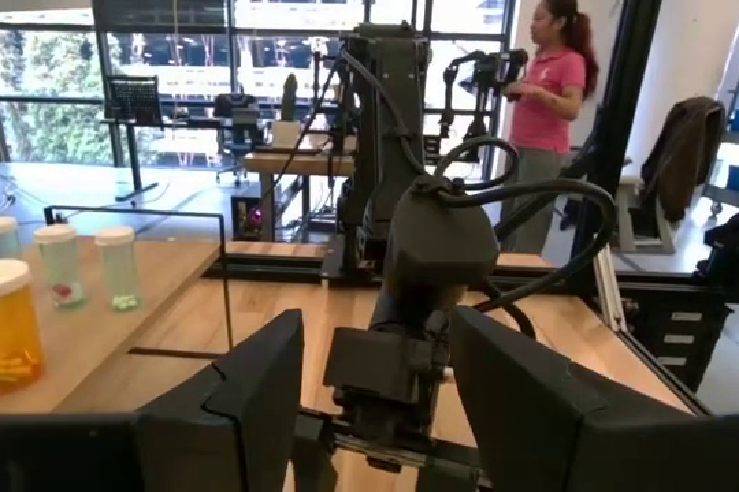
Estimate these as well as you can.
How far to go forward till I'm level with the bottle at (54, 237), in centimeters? Something like 20.6 centimeters.
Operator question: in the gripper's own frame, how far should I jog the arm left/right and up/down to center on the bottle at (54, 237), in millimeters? You'd move 215 millimeters left and 45 millimeters down.
